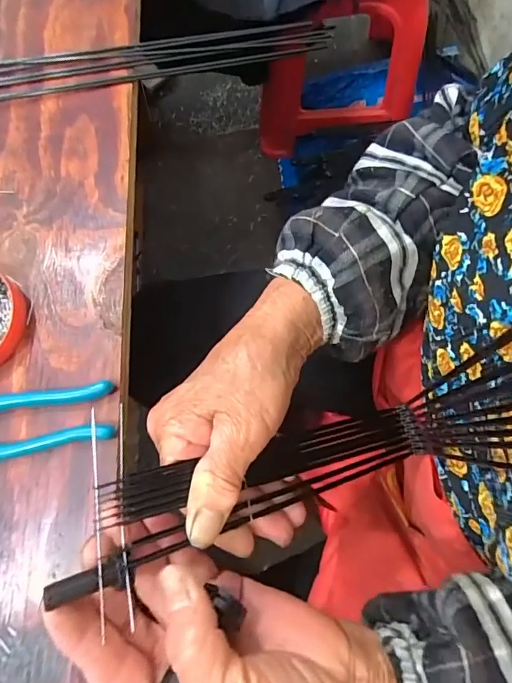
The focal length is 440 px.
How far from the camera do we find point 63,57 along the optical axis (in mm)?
356

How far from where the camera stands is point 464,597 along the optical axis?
238mm

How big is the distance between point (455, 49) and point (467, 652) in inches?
59.21

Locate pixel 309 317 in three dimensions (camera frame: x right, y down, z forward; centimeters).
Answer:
(3.2, -1.6, 26.0)

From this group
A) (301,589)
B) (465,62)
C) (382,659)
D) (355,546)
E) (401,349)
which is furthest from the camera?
(465,62)

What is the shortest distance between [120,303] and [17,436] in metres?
0.109

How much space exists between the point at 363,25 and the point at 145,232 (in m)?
0.909

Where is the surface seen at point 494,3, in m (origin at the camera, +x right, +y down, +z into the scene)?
(0.685, -0.969, 1.118)

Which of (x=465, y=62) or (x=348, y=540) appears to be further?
(x=465, y=62)

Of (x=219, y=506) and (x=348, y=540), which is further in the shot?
(x=348, y=540)

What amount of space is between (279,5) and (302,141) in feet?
1.594

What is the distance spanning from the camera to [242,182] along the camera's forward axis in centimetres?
118.6

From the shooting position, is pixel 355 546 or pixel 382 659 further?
pixel 355 546

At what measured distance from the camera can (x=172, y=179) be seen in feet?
3.792

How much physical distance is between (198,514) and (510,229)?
0.205m

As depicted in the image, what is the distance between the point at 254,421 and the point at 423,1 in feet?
3.127

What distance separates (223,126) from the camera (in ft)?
3.961

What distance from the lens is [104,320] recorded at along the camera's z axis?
30.9 cm

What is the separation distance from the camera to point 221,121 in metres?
1.240

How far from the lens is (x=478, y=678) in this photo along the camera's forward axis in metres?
0.212

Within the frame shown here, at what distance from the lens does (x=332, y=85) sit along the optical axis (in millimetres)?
1192

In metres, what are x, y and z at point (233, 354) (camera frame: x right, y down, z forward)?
(-0.012, 0.005, 0.235)

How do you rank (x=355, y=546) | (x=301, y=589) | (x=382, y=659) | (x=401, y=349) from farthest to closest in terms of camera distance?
(x=301, y=589), (x=355, y=546), (x=401, y=349), (x=382, y=659)
